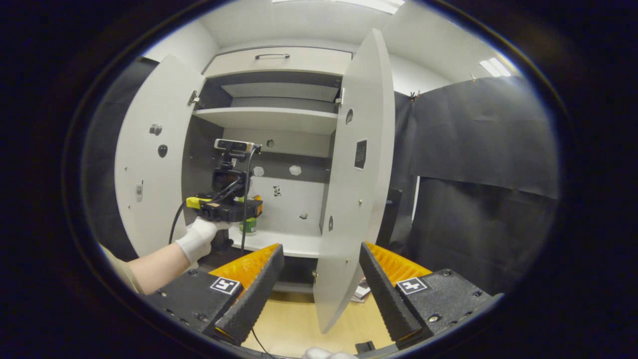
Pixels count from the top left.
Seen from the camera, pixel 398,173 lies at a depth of 0.965 m.
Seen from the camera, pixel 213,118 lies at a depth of 0.427 m.
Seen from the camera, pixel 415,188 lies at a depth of 0.979 m.
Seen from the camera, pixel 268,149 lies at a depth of 0.646 m.
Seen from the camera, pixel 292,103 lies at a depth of 0.618 m.
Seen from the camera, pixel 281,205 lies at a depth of 0.684 m.
